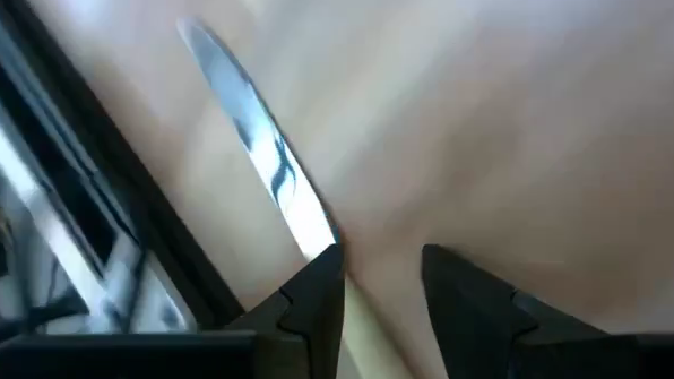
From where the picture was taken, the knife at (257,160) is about 14.0 cm away.
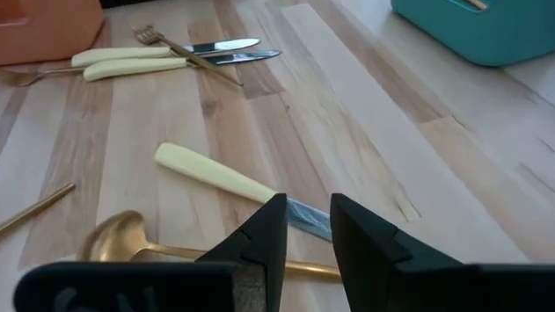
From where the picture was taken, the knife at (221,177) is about 21.2 cm away.
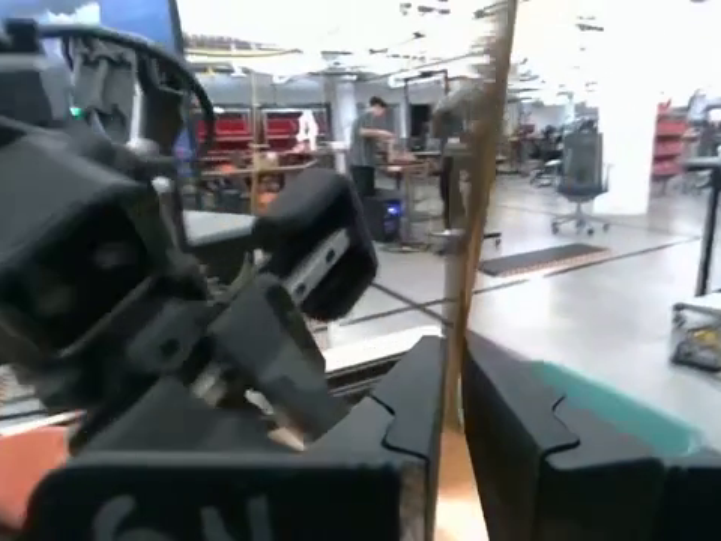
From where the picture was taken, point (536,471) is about 6.2 cm away.
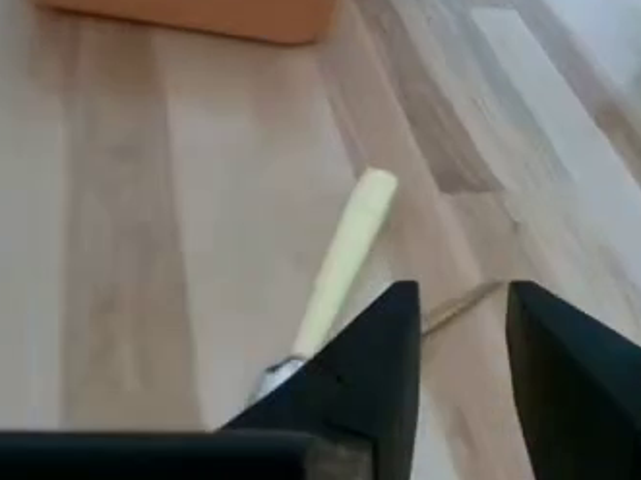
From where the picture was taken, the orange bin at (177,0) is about 36.2 cm away.
